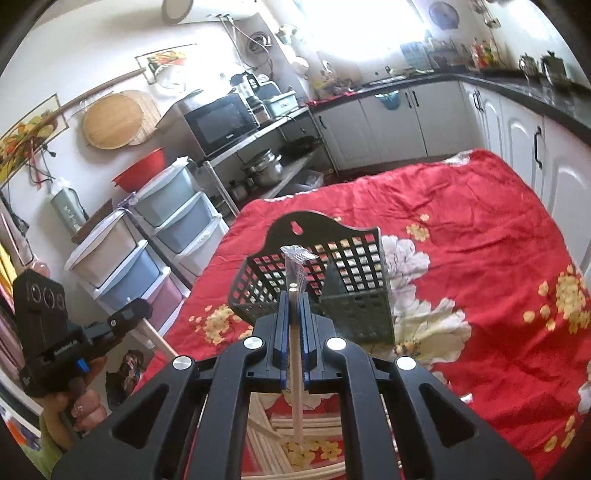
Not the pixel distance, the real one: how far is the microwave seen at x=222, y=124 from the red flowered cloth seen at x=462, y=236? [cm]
115.2

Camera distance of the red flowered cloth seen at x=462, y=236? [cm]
28.1

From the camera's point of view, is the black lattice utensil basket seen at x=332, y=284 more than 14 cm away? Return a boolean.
True

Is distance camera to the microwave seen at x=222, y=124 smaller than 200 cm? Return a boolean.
True

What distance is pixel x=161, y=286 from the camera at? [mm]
834

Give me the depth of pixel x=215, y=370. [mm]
62

